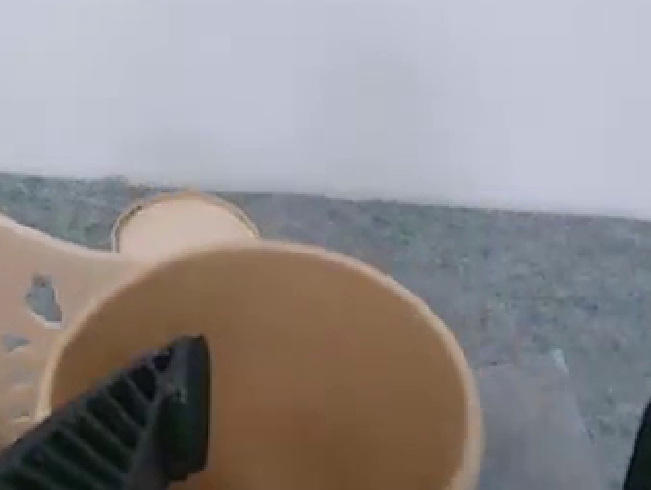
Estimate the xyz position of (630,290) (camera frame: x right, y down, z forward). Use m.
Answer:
(0.151, 0.022, 0.445)

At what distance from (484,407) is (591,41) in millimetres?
189

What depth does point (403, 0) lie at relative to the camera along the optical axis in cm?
40.9

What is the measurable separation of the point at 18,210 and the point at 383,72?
0.191 m

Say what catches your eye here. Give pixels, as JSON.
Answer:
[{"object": "tan paper cup", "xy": [282, 385]}]

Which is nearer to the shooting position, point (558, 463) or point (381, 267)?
point (558, 463)

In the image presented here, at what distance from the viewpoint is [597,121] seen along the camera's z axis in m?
0.473

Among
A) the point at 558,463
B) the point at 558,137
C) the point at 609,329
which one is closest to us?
the point at 558,463

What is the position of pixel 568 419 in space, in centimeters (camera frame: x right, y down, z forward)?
(10.3, 7.4, 38.5)

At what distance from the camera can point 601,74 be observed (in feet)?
1.481

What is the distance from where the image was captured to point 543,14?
421 millimetres

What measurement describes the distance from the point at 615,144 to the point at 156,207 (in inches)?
9.89

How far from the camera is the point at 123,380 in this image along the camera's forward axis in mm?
112

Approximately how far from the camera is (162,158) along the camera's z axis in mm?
460

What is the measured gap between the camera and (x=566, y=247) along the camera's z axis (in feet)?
1.508

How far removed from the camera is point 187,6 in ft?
1.312

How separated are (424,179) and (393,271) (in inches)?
3.30

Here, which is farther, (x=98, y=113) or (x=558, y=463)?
(x=98, y=113)
